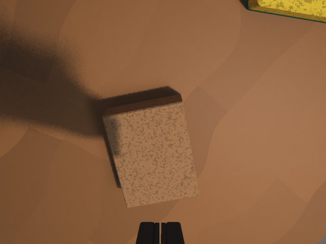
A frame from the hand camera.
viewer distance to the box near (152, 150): 18 cm.
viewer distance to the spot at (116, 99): 20 cm.
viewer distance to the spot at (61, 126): 20 cm.
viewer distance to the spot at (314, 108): 20 cm.
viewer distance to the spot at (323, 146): 21 cm.
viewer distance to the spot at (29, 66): 19 cm.
